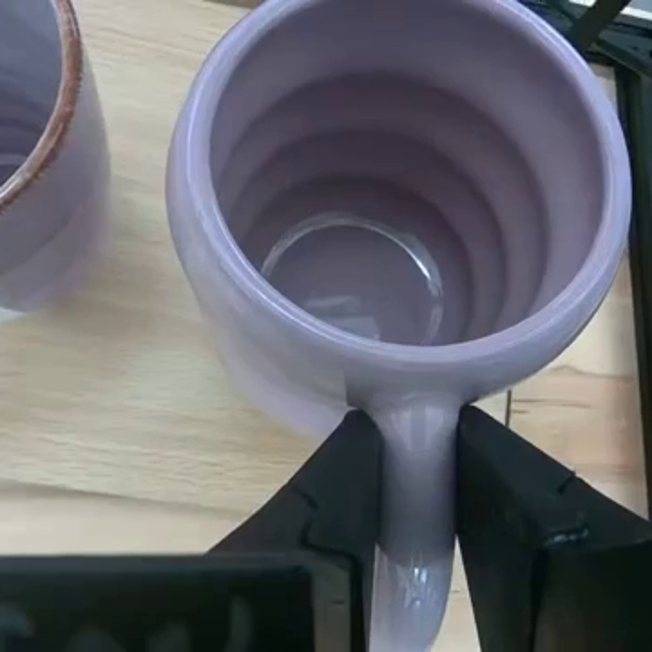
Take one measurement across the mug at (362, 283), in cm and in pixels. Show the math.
Physical size ≈ 6.8 cm
Edges: (167, 187), (535, 370)
Size in the image = √((535 − 167)² + (370 − 187)²) = 411 px
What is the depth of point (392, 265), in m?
0.18
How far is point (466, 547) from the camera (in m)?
0.09
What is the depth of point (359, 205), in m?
0.17
